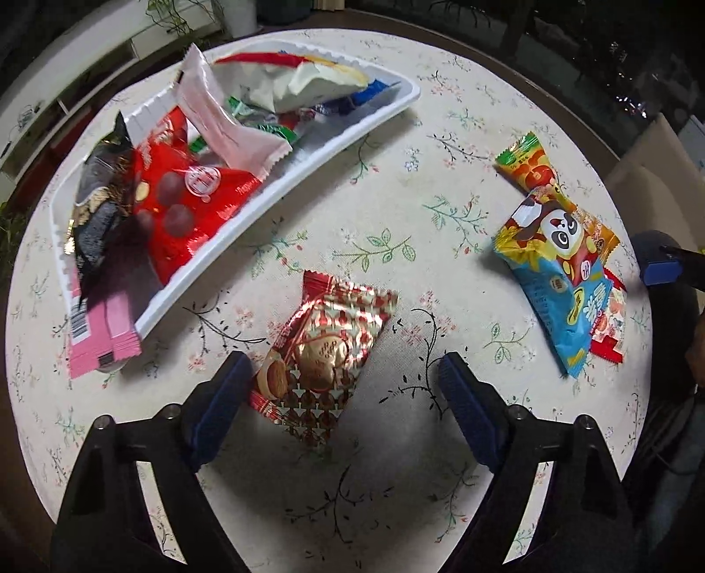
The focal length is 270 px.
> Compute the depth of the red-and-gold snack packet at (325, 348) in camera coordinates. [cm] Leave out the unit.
12.2
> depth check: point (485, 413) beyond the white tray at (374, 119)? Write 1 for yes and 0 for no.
0
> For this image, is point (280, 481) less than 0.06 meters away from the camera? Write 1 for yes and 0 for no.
0
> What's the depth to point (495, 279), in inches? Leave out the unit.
5.2
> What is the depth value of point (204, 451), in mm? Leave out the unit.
65
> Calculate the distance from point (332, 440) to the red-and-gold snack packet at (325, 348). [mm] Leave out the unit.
44
